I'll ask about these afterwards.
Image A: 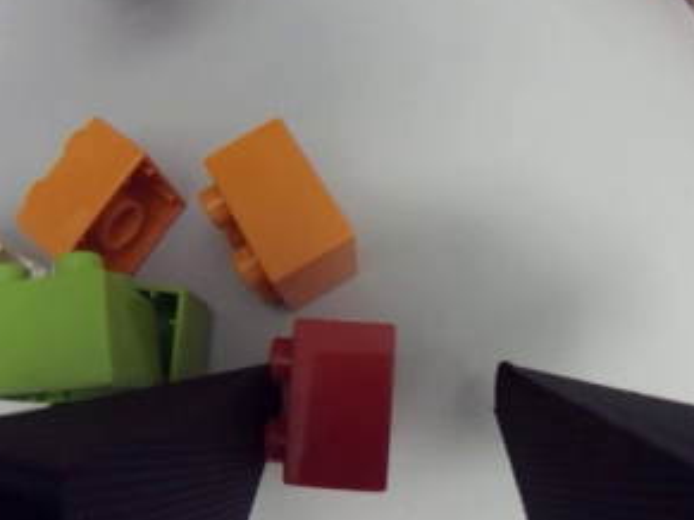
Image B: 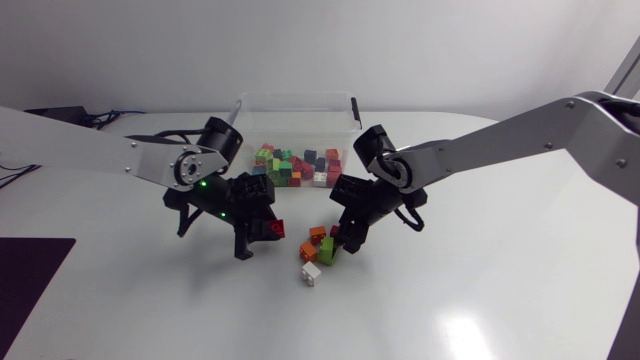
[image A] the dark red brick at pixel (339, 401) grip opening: 0.020 meters
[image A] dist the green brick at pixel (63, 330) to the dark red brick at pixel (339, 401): 0.050 meters
